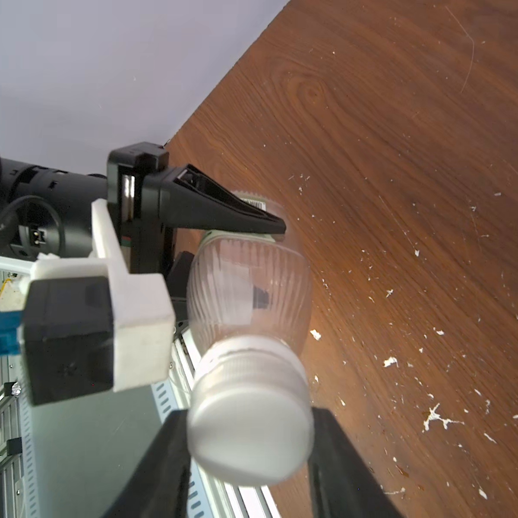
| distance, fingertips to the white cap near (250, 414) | 1.8 centimetres |
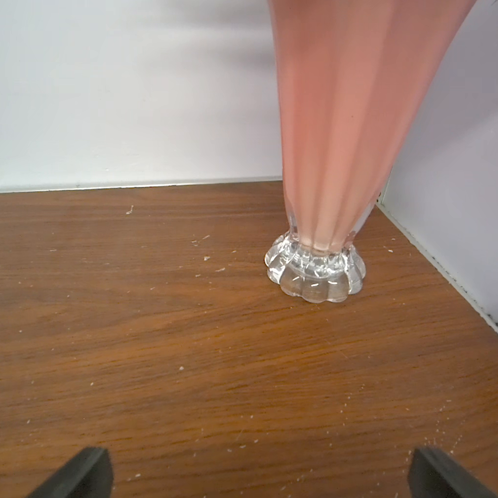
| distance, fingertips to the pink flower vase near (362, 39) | 17.6 centimetres |
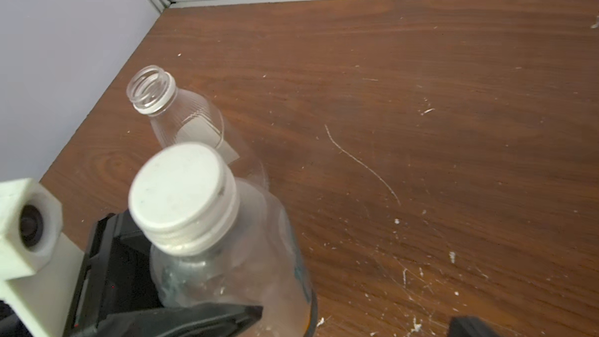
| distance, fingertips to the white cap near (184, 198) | 5.8 centimetres |
